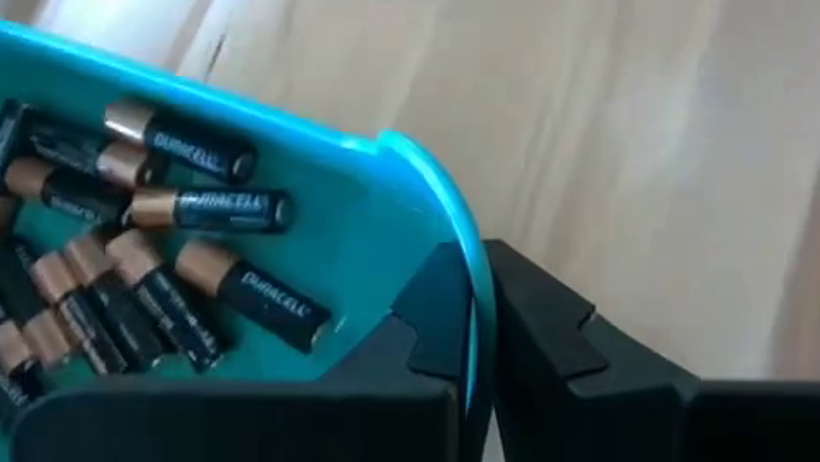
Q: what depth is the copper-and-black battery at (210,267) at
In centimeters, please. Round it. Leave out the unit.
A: 17
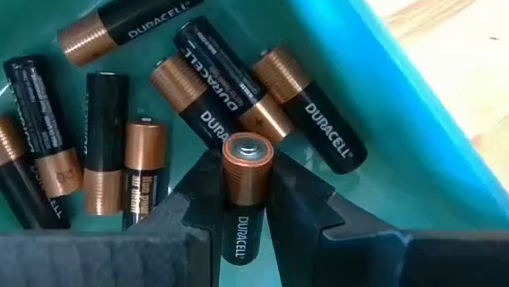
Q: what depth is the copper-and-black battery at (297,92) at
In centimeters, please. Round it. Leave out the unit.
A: 10
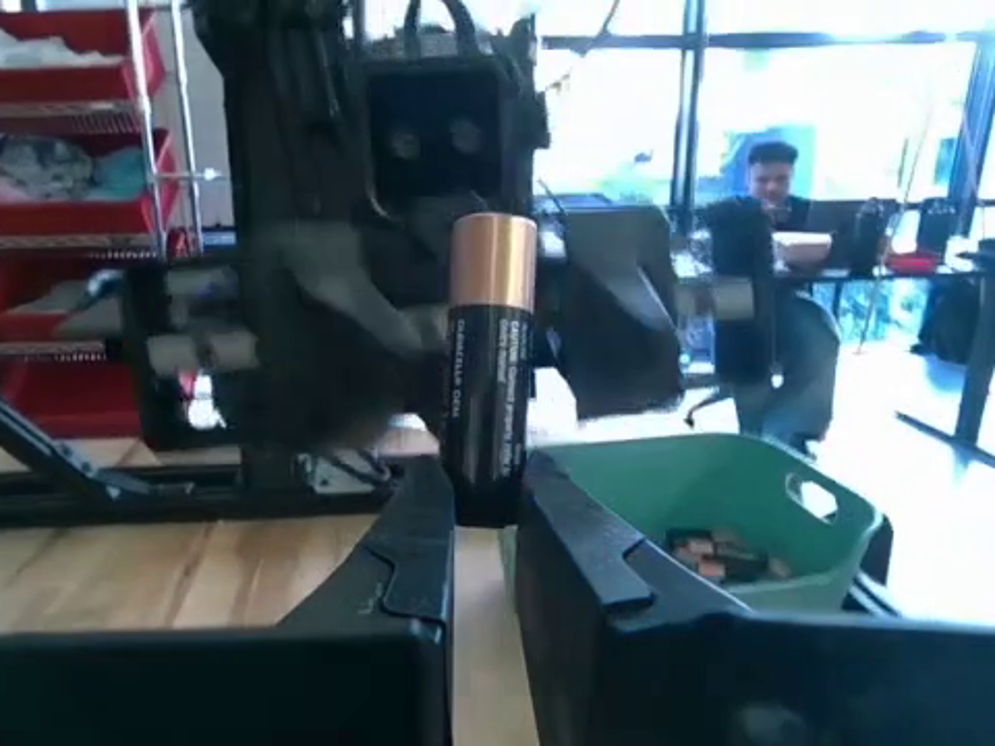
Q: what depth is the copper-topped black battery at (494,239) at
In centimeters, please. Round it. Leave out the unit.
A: 10
